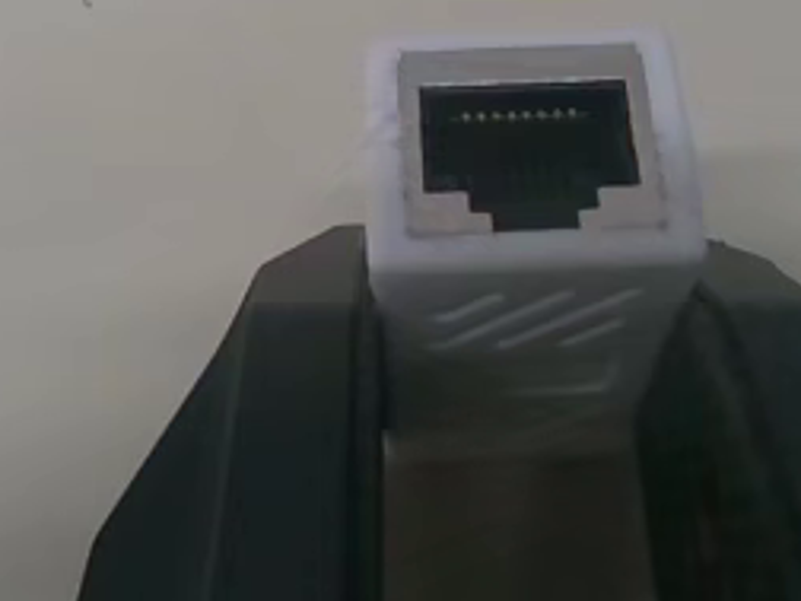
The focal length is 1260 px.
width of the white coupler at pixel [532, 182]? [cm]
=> 2.0 cm
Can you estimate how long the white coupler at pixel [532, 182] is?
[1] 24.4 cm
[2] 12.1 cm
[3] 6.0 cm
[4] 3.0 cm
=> 4
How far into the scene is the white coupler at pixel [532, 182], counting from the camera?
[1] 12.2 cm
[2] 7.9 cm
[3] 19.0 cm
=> 2
